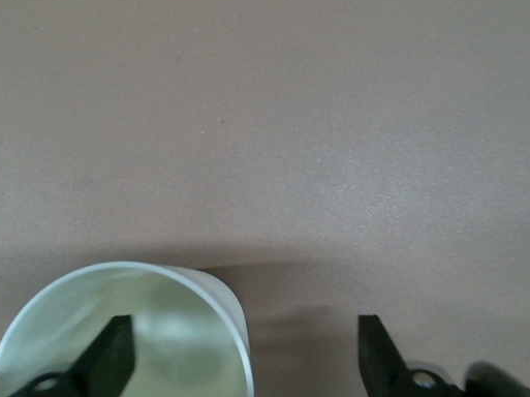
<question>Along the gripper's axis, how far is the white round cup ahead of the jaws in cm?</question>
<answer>1.9 centimetres</answer>
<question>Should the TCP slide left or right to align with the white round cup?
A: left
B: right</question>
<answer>A</answer>
